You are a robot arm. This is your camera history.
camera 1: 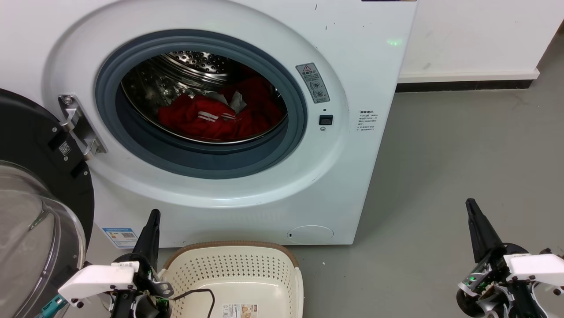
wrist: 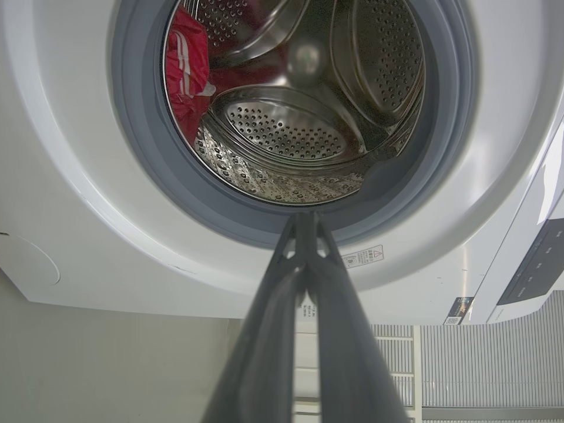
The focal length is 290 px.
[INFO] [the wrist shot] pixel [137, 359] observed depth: 0.835 m
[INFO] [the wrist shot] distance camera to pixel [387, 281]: 0.364 m
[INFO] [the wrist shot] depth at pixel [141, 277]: 0.410 m
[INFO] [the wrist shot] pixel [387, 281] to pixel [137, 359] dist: 0.779 m
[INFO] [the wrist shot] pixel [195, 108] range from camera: 0.538 m
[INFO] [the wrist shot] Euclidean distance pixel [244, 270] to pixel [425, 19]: 0.343 m
